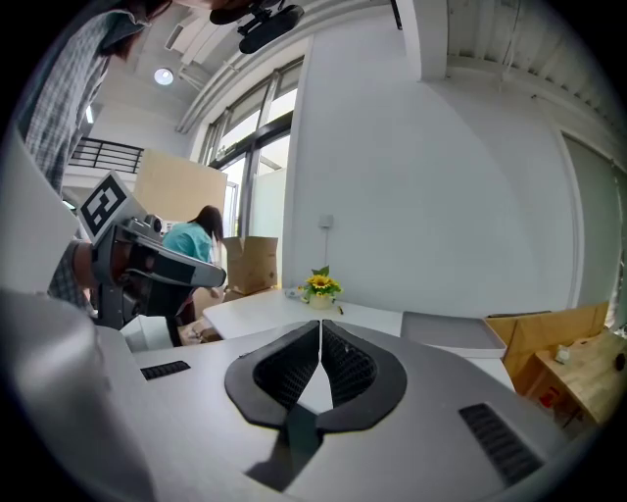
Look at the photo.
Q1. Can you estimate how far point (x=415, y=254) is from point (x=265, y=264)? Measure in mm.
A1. approximately 1058 mm

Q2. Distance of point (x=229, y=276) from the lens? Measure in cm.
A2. approximately 106.3 cm

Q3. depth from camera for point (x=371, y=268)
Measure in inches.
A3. approximately 33.7 in

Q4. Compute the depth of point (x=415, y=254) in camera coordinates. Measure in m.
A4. approximately 0.733 m

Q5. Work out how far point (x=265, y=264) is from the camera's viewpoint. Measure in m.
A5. approximately 1.157 m

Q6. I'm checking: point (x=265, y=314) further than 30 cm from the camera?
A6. yep

